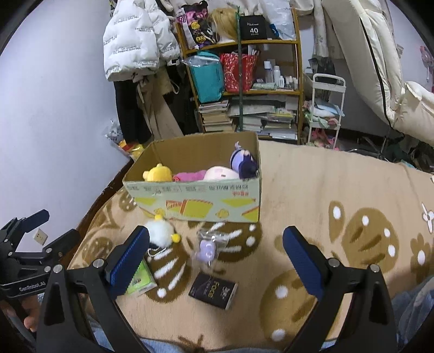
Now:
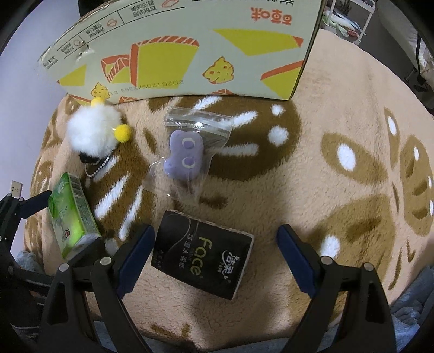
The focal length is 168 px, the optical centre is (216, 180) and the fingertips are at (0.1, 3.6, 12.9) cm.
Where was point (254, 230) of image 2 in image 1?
[239, 283]
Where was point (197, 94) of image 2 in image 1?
[212, 221]
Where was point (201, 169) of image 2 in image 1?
[214, 257]
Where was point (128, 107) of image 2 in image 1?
[175, 222]
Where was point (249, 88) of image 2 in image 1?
[236, 219]
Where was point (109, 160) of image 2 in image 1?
[166, 250]
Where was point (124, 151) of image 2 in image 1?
[175, 246]
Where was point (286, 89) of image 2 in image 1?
[254, 218]
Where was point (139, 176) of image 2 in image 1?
[183, 259]
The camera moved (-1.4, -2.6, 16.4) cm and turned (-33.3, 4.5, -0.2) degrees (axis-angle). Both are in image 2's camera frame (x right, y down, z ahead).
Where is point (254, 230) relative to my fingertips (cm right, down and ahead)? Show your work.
In image 1: (239, 283)
Lens distortion: too large to triangulate
Depth ≈ 11.8 cm
Right of the camera ≈ 2.9 cm
Down from the camera ≈ 3.7 cm
From the fingertips = (right, down, depth) - fingertips = (2.9, 3.7, 11.8) - (0.1, 3.6, 12.9) = (2.8, 0.1, -1.1) cm
Between the fingers? maybe
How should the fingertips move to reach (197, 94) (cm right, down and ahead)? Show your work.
In image 1: (212, 221)
Lens distortion: too large to triangulate
Depth ≈ 14.0 cm
Right of the camera ≈ -1.7 cm
Down from the camera ≈ -7.9 cm
From the fingertips = (right, down, depth) - fingertips = (-1.7, -7.9, 14.0) - (0.1, 3.6, 12.9) = (-1.8, -11.5, 1.1) cm
Between the fingers? no
